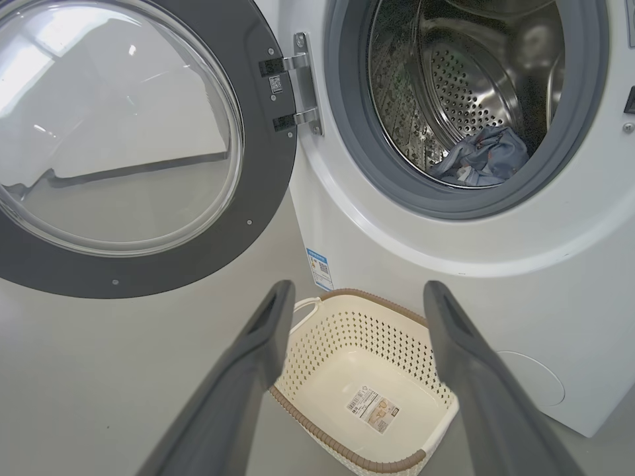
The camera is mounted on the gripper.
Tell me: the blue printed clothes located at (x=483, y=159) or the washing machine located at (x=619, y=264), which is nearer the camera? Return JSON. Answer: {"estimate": "washing machine"}
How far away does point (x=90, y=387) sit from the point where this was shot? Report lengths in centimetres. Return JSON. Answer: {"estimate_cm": 64.0}
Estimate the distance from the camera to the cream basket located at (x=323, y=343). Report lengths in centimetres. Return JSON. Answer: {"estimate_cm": 57.8}
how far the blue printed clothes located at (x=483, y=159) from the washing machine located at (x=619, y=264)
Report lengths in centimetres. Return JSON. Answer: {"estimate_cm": 28.1}
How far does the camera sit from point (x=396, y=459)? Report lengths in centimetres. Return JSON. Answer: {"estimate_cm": 43.0}
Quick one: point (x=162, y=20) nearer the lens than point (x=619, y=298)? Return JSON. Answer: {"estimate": false}
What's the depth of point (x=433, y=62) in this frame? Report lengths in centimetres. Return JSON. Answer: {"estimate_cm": 61.1}
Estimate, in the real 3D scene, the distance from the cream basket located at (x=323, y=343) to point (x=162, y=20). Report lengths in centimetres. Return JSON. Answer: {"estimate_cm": 50.5}
